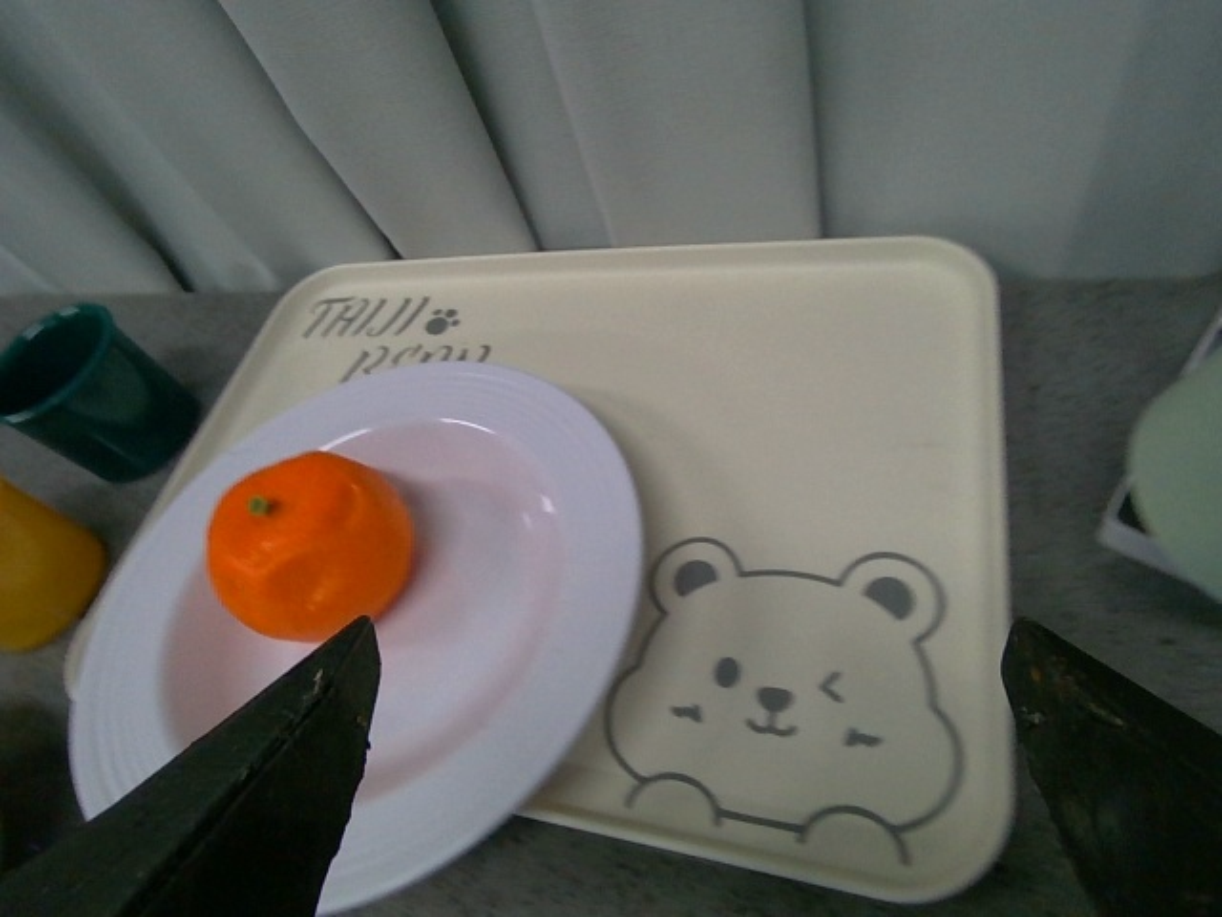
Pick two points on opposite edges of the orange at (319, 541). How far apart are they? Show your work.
Actual span ≈ 7.4 cm
Edges: (214, 589), (404, 504)
Span in the image = √((404 - 214)² + (589 - 504)²) = 208 px
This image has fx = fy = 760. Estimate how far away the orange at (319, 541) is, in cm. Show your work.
Depth = focal length · actual span / span in the image = 760 · 7.4 / 208 = 27.0 cm
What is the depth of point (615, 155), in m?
0.33
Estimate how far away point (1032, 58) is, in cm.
26.2
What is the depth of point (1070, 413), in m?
0.29
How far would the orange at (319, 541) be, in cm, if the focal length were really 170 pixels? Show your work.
Depth = focal length · actual span / span in the image = 170 · 7.4 / 208 = 6.0 cm
